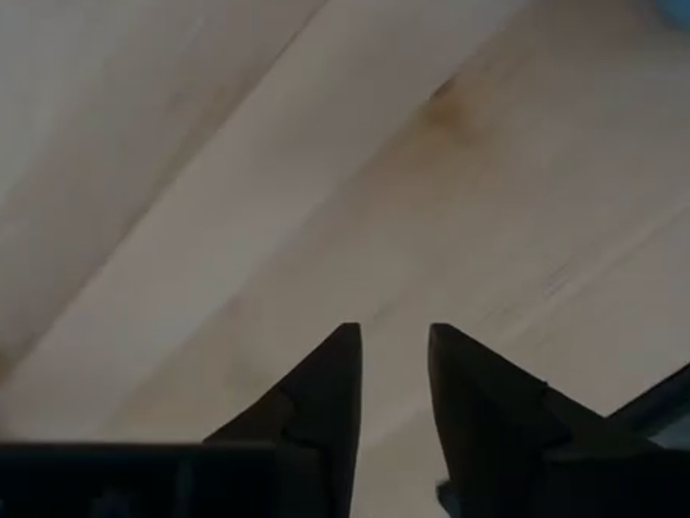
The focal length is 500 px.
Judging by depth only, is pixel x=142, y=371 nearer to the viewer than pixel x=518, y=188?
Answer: no
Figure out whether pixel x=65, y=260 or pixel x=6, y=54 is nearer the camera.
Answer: pixel x=6, y=54
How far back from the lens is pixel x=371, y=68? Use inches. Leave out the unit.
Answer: 7
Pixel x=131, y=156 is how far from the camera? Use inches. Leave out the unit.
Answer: 7
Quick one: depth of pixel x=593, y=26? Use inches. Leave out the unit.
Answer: 6
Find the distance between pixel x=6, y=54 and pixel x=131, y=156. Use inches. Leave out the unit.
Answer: 2
